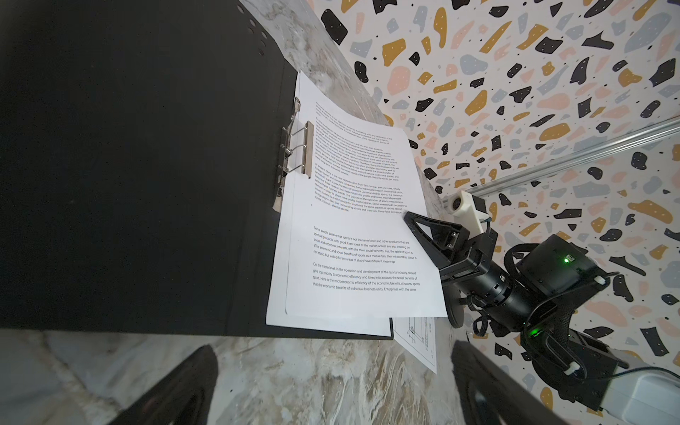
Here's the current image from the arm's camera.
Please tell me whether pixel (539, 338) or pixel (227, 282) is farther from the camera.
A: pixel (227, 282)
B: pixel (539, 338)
B
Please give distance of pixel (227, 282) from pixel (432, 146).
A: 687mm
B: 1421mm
A
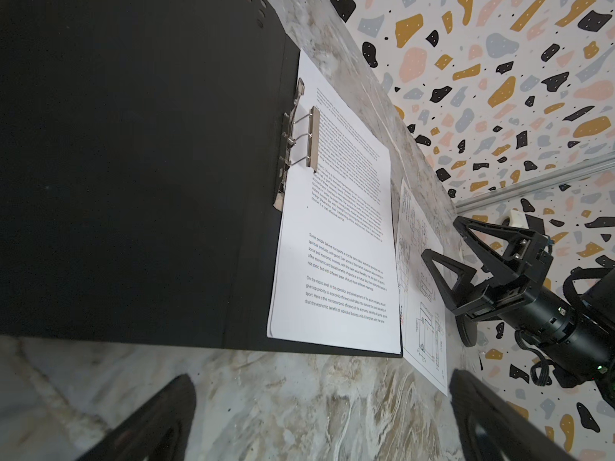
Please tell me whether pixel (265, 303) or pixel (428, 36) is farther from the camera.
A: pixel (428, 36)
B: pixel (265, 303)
A
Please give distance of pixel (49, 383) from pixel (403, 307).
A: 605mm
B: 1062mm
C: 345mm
C
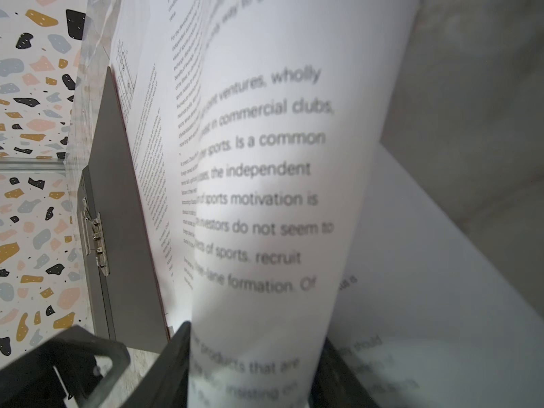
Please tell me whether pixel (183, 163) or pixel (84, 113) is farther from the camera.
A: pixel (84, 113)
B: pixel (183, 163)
A
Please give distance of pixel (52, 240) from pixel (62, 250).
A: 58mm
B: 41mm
B
